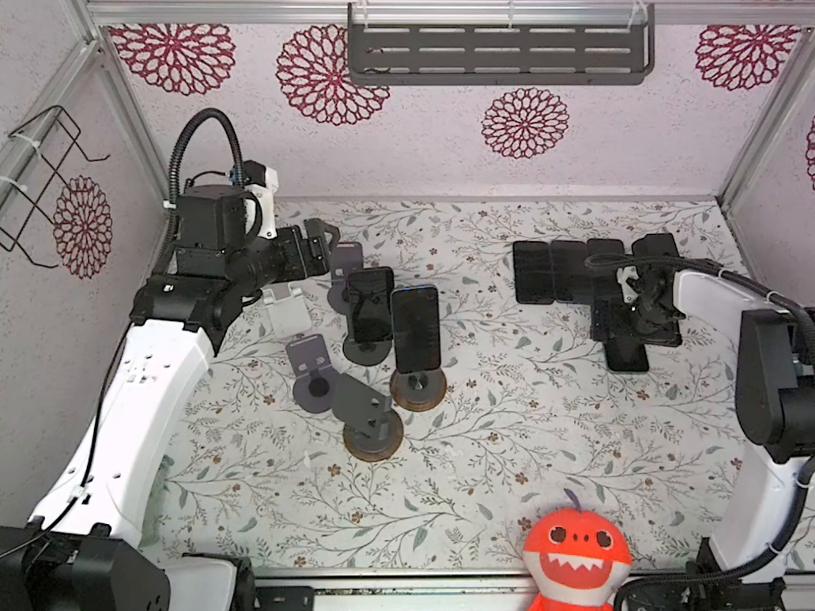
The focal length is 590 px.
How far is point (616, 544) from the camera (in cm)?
73.6
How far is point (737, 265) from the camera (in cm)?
113.2
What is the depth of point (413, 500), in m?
0.853
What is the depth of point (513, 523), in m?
0.835
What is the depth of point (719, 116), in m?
1.135
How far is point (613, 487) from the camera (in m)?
0.868
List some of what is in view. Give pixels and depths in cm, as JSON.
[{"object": "black smartphone", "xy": [533, 280], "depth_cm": 110.2}, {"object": "red shark plush toy", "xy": [575, 552], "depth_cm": 73.1}, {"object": "middle phone on stand", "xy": [418, 328], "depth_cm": 87.8}, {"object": "rear phone on stand", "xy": [371, 292], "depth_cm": 106.9}]
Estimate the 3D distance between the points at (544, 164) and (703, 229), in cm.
34.7
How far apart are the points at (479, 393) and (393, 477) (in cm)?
19.2
